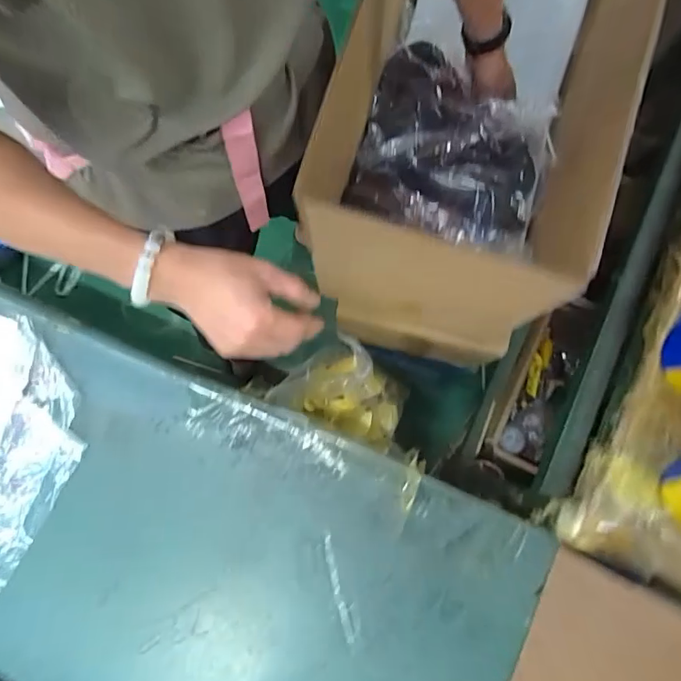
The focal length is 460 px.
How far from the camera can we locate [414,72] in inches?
28.02

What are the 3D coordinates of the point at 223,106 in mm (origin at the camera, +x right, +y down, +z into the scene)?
(-109, -218, 429)

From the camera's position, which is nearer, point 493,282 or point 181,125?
point 181,125

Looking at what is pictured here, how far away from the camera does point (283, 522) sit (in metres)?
0.632

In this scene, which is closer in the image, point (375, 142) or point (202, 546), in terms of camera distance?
point (202, 546)

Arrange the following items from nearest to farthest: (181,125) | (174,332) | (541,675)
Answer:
(181,125)
(541,675)
(174,332)

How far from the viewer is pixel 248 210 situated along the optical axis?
0.609 meters

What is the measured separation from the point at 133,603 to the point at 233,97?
619mm

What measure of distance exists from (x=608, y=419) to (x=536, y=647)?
30.4cm

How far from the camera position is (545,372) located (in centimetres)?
139.3

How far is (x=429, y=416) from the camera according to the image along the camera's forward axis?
4.367 ft

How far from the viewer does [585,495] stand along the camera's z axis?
22.79 inches

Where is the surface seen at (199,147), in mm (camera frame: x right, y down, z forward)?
(-142, -193, 462)

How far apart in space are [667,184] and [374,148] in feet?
1.696

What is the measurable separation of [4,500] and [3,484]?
2.2 cm

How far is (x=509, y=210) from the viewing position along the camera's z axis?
0.677 meters

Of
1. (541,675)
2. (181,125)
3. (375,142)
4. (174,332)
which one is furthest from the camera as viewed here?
(174,332)

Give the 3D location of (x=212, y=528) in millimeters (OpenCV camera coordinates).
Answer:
(-174, 257, 630)

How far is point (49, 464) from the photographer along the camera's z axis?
634 mm

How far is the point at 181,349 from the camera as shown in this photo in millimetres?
1373

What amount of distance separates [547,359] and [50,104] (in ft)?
4.271

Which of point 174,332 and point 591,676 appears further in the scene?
point 174,332

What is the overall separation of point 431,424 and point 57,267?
4.090 feet
